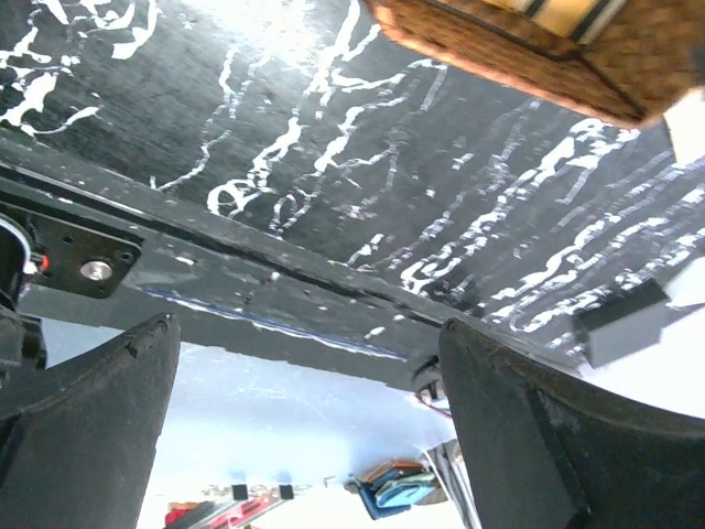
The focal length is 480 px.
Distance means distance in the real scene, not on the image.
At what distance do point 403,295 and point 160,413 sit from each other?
376 millimetres

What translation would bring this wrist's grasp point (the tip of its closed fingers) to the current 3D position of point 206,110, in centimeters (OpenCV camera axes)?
(-7.1, -10.9, 12.3)

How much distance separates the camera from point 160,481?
2.350 feet

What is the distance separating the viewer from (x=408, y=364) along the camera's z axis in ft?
2.028

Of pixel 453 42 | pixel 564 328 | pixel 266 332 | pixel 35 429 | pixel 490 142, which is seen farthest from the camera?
pixel 564 328

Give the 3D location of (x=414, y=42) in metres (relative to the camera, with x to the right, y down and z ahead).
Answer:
(0.024, -0.088, 0.191)

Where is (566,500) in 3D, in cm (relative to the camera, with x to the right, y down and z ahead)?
(3.3, 3.7, 7.6)

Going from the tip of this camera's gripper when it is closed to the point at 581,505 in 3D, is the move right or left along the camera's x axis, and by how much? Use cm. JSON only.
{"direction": "right", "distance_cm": 4.8}

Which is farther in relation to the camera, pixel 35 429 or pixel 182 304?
pixel 182 304

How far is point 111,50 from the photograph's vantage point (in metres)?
0.231

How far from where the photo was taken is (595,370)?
2.772 ft

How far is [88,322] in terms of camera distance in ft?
1.252

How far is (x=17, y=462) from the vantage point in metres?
0.064

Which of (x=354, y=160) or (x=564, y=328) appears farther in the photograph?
(x=564, y=328)

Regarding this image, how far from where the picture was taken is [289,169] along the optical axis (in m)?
0.322

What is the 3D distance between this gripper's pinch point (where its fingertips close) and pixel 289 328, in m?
0.333

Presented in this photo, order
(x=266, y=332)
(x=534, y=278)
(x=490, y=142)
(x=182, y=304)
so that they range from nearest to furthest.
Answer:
(x=490, y=142)
(x=182, y=304)
(x=266, y=332)
(x=534, y=278)

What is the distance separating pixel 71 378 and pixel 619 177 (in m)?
0.461

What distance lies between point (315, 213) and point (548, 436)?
0.294 meters

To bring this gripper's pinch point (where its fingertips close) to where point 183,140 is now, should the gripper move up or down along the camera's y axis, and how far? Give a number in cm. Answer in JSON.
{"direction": "up", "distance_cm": 9.4}

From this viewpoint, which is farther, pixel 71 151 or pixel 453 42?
pixel 71 151

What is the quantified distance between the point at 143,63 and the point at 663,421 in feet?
0.859

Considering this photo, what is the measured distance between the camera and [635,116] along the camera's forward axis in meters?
0.261

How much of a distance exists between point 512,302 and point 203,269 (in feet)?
1.181

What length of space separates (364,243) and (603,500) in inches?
13.48

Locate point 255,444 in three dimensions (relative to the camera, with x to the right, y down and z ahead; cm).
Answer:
(-14.7, 27.0, 70.1)

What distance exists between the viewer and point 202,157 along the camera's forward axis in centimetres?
29.4
